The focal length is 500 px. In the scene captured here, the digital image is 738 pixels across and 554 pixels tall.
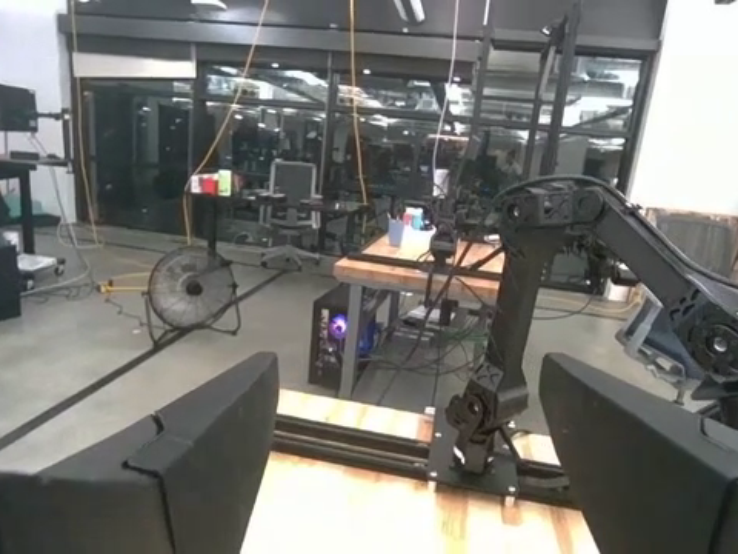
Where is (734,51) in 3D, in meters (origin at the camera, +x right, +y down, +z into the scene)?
(2.971, -1.832, 3.985)

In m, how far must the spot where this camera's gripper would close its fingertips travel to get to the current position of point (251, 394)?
0.04

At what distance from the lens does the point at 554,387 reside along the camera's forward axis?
0.10 metres

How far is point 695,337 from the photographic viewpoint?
440 millimetres

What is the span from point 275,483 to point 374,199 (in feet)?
14.10

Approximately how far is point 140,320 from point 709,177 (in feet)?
15.48

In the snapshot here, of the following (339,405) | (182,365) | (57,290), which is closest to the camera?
(339,405)

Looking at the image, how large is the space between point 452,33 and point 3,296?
4164mm

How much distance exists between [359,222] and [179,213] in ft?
6.13

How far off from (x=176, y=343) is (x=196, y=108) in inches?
105.99

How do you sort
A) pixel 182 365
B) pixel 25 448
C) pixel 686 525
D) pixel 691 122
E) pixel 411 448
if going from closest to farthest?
pixel 686 525 → pixel 411 448 → pixel 25 448 → pixel 182 365 → pixel 691 122

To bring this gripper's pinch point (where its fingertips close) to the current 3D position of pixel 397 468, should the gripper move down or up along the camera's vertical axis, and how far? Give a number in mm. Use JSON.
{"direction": "down", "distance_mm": 258}

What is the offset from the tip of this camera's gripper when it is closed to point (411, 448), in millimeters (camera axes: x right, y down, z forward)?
(53, 243, 651)

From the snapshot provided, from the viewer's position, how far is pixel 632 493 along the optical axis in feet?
0.25

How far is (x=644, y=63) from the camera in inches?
174.54

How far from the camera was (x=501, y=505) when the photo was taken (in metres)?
0.67

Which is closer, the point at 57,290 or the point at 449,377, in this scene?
the point at 449,377

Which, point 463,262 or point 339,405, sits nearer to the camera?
point 339,405

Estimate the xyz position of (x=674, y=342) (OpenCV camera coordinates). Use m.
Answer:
(1.413, 0.303, 2.267)

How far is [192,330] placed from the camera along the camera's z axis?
3.38 meters

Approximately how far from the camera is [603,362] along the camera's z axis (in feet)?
10.91

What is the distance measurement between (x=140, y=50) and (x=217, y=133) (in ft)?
3.48

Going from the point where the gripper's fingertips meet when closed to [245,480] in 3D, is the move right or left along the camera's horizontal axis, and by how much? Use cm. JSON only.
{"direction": "left", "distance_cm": 3.2}

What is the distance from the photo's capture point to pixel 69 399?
7.971ft

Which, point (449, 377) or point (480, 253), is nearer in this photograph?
point (480, 253)

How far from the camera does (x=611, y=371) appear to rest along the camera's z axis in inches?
125.79

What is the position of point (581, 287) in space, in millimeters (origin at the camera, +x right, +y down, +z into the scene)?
(891, 42, 2066)
